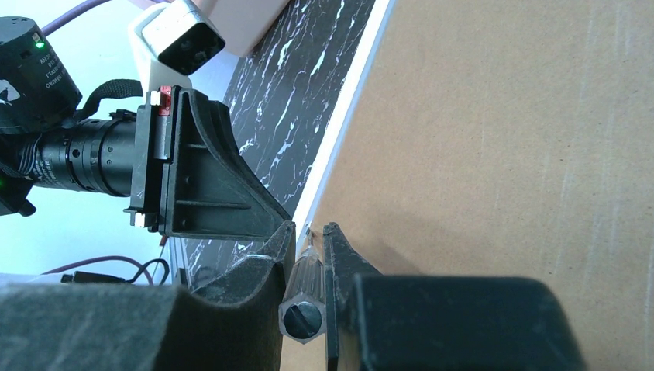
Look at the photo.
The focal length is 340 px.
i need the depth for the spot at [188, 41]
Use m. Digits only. 0.229
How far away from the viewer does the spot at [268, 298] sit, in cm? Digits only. 7.5
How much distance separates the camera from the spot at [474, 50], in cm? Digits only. 15.5
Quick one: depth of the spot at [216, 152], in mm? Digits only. 222
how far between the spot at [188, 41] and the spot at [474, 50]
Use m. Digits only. 0.182
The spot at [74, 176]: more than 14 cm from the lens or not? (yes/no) yes
